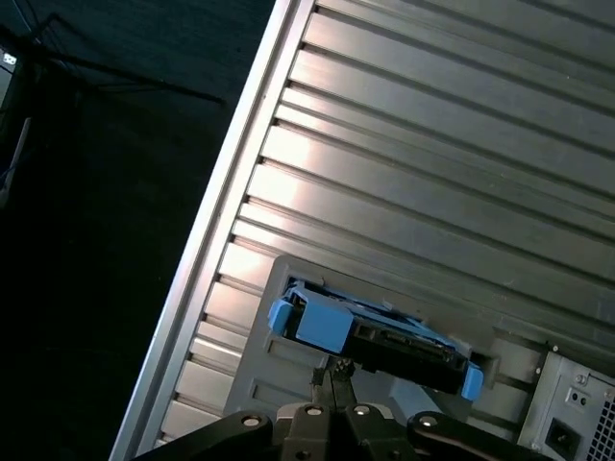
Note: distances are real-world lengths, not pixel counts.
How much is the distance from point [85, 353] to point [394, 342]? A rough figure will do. 124 centimeters
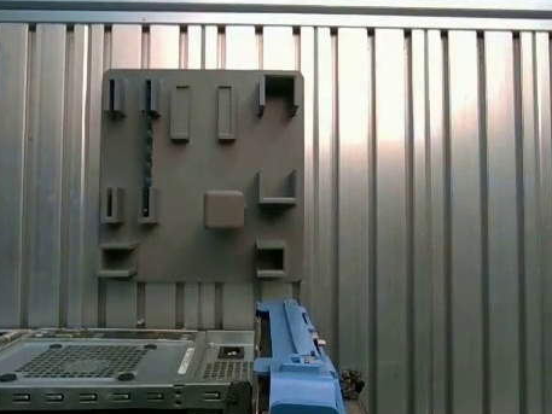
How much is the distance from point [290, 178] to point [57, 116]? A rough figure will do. 25 centimeters
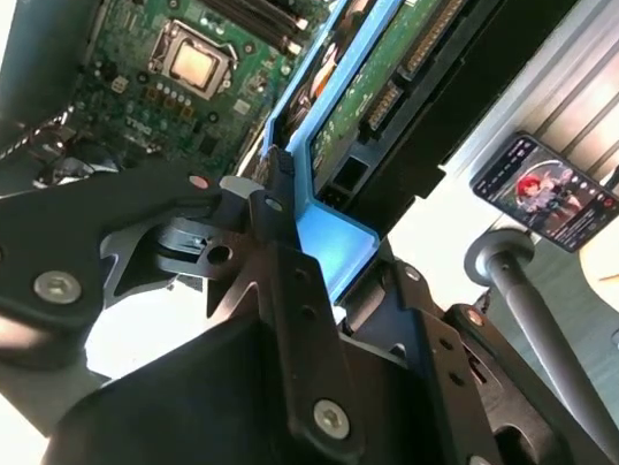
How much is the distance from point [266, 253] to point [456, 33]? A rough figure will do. 7 centimeters
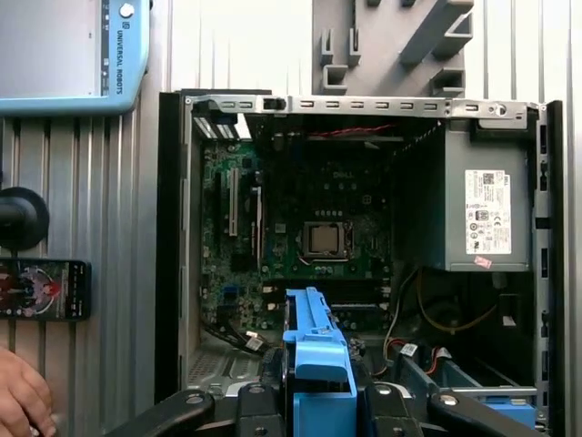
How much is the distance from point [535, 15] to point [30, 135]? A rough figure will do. 71 centimeters
